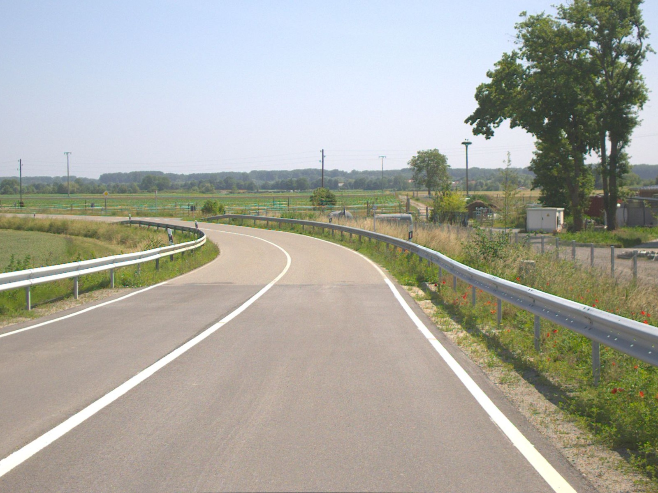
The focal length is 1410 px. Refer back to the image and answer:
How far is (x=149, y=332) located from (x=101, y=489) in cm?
1183

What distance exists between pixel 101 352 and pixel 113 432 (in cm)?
662

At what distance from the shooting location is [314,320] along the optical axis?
2234 centimetres

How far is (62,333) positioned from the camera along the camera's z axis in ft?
65.8

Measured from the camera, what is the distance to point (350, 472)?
29.1ft

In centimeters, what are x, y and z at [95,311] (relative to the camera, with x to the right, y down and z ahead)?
(-423, 117, 2549)

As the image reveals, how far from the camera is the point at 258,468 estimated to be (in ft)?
29.0

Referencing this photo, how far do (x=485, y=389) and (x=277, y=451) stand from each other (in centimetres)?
431

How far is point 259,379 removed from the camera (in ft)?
45.6

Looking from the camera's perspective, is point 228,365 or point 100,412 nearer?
point 100,412

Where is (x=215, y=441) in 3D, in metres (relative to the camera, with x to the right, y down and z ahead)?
(-0.80, 1.36, 9.86)

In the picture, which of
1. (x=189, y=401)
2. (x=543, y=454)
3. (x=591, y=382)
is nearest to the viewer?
(x=543, y=454)

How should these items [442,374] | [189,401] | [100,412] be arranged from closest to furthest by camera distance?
[100,412], [189,401], [442,374]

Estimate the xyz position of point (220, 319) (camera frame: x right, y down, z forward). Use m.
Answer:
(-1.71, 1.15, 22.17)

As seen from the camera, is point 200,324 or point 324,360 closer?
point 324,360

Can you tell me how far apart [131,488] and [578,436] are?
4011 millimetres

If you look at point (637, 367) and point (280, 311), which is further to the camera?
point (280, 311)

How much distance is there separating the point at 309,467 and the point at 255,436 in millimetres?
1341

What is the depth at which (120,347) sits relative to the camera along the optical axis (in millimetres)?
17543

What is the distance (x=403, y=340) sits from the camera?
62.7 ft

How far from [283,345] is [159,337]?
202cm

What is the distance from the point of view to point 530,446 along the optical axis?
997 centimetres

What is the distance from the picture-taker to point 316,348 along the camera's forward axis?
1760cm
